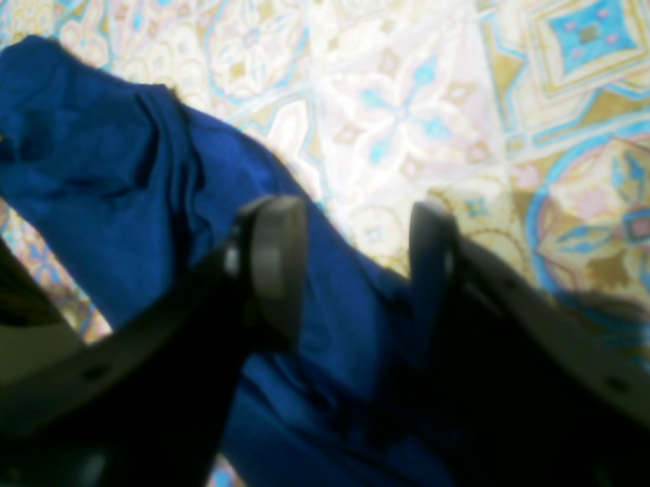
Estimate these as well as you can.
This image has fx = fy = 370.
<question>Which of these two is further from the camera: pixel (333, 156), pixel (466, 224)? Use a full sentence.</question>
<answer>Of pixel (333, 156) and pixel (466, 224), the more distant from the viewpoint is pixel (333, 156).</answer>
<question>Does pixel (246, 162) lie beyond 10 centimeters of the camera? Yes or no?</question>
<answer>yes</answer>
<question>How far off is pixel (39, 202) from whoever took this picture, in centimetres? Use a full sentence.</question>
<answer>In camera coordinates, pixel (39, 202) has a depth of 31.7 centimeters.</answer>
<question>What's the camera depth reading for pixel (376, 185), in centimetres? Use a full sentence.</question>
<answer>The distance from the camera to pixel (376, 185) is 20.5 centimeters.</answer>
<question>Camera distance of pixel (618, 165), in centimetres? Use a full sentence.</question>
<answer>Pixel (618, 165) lies at roughly 15.1 centimeters from the camera.</answer>
